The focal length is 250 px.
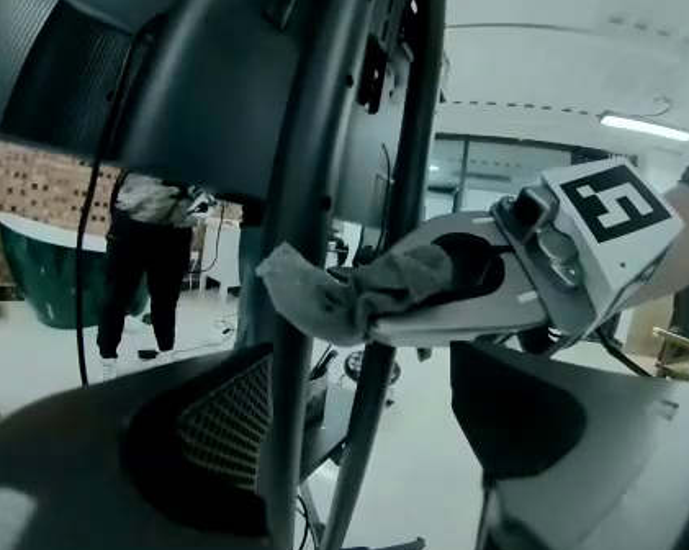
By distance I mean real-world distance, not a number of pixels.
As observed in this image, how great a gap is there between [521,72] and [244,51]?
3.118m

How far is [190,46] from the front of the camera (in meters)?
0.133

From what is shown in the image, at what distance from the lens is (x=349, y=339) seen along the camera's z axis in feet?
0.431

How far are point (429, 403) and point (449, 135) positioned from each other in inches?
145.39

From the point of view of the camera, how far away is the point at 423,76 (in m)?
0.286

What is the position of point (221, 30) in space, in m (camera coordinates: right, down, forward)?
(-0.116, -0.209, 0.142)

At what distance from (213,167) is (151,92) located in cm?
8.3

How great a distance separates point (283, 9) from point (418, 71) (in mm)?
221

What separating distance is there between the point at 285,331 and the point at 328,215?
0.291 ft

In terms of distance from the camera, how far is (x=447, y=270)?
120 mm

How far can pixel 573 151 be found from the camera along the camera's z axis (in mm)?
2419

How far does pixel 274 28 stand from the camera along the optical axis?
0.577 ft

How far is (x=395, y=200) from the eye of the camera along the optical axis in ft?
1.084

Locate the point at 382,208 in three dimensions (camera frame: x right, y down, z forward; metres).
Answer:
(0.075, -0.131, 0.473)

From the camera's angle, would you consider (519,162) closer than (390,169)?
No

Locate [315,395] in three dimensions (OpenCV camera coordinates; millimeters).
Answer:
(-54, 219, 442)

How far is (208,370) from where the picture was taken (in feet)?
0.208

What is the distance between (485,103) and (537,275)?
3767 millimetres

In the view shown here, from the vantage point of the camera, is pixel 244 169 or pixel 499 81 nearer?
pixel 244 169

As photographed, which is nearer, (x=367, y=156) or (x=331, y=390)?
(x=367, y=156)

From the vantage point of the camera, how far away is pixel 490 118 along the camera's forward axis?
2.653 metres

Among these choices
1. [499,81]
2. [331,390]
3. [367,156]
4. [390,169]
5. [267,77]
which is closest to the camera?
[267,77]

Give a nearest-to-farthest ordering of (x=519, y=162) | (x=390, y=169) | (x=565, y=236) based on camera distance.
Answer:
(x=565, y=236)
(x=390, y=169)
(x=519, y=162)
